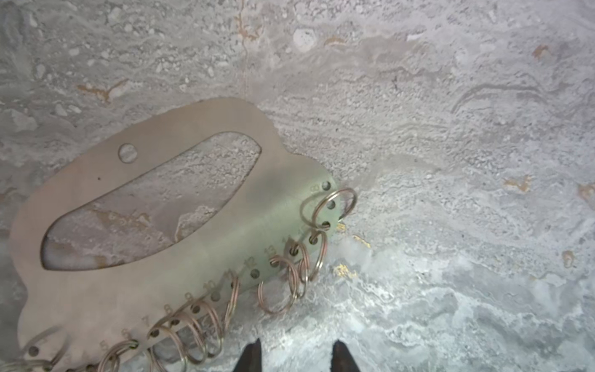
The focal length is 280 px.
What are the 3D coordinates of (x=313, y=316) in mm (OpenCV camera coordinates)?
(7, 59, 135)

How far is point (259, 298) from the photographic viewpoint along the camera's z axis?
13.2cm

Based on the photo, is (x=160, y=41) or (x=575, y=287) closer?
(x=160, y=41)

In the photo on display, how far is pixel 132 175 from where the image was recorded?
0.124 meters

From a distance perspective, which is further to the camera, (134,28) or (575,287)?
(575,287)

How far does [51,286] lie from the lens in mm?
121

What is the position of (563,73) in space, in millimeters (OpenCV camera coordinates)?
(135, -53, 146)

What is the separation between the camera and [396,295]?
13.9 cm

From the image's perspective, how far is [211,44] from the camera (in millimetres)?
128

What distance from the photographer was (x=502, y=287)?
0.476 feet

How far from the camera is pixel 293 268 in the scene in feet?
0.437

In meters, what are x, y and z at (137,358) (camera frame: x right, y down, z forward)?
(-0.073, 0.073, 0.127)

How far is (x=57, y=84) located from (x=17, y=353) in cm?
11.0

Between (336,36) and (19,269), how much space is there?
169 mm

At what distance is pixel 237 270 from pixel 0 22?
0.138 metres

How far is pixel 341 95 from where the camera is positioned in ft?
0.441

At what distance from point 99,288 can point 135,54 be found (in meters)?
0.097

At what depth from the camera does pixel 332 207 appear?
0.135 m

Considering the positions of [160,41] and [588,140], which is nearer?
[160,41]

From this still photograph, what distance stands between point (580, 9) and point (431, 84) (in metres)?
0.087

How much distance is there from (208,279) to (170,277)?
16mm
